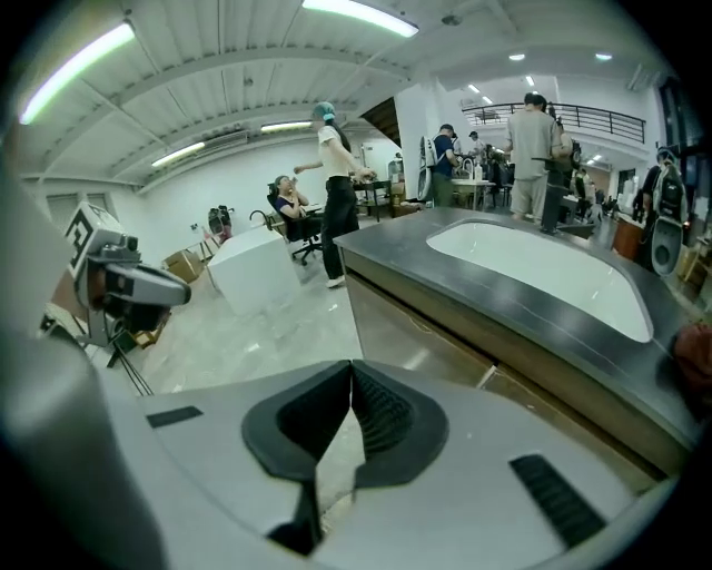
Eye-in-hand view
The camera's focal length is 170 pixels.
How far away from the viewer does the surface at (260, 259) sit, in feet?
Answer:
4.8 feet
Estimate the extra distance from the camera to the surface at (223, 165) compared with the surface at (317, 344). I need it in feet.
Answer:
6.1 feet
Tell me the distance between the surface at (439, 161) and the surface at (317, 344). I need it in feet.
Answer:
8.6 feet
